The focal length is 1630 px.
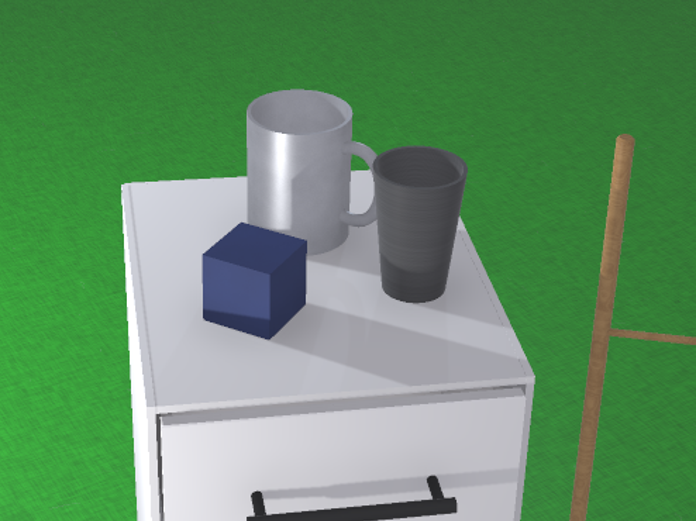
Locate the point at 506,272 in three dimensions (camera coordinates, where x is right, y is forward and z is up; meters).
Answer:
(0.203, 2.085, -0.015)

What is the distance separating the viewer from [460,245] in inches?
50.58

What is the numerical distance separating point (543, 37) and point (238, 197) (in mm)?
1514

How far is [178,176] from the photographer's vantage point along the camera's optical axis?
228.5cm

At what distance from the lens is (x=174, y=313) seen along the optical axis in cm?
118.9

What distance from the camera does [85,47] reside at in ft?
8.737

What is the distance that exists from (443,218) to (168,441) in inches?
9.98

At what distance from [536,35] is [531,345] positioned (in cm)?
96.1

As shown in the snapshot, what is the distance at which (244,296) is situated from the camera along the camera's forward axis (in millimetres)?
1153

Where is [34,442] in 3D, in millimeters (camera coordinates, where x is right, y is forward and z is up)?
(-335, 1753, -195)

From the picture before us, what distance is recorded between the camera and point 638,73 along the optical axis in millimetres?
2639

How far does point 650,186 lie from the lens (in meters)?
2.300

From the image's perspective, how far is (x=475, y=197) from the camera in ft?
7.403

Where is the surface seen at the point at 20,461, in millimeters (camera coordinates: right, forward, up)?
(-344, 1725, -211)

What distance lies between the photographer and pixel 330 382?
3.669 feet
